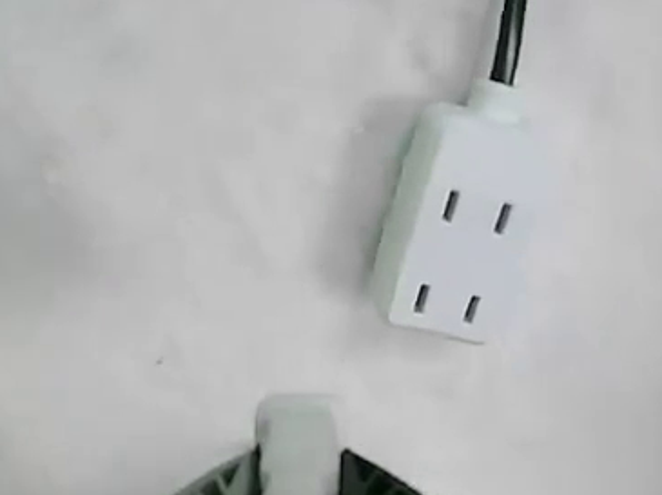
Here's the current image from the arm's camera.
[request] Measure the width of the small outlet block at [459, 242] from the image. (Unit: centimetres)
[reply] 3.2 centimetres.
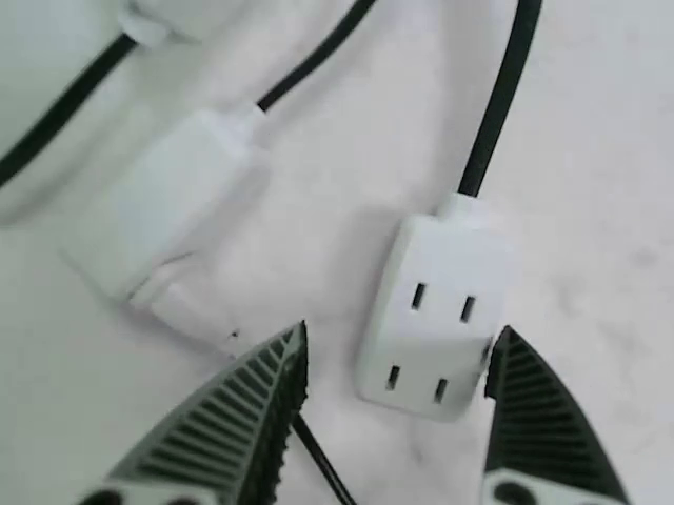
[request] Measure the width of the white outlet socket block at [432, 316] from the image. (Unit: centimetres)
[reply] 3.1 centimetres.
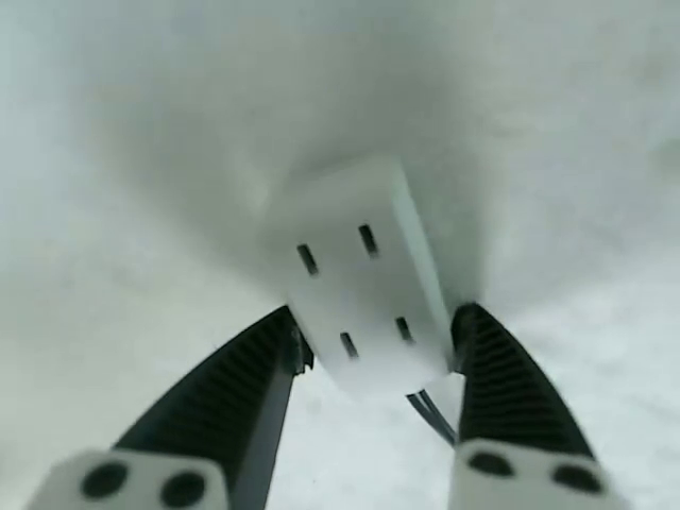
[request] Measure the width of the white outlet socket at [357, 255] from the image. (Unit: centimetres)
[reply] 3.4 centimetres.
